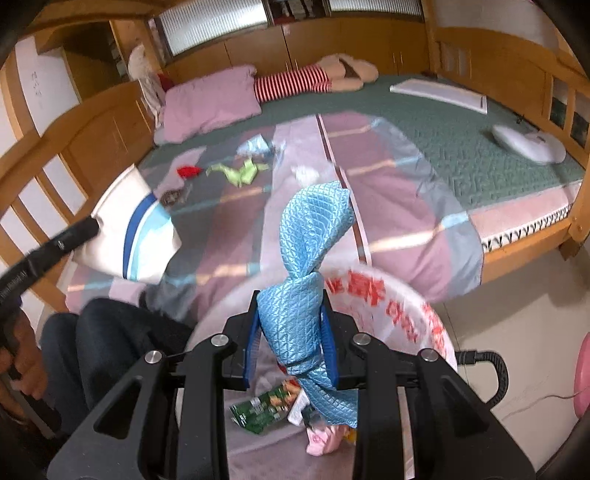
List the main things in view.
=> Bed, pillow, patterned cover, lined bin, wrappers, light-blue cloth, grippers
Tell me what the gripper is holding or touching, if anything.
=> The gripper is holding a knotted light-blue quilted cloth.
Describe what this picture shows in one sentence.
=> A gripper holds a twisted light-blue cloth over a lined bin with wrappers in it, beside a wooden bed with a patchwork-patterned cover, while another gripper at the left holds a white and blue item.
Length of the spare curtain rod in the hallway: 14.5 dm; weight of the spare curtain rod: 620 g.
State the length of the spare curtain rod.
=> 14.5 dm
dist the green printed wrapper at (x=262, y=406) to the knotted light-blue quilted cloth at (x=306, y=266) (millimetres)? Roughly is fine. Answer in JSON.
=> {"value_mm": 261}
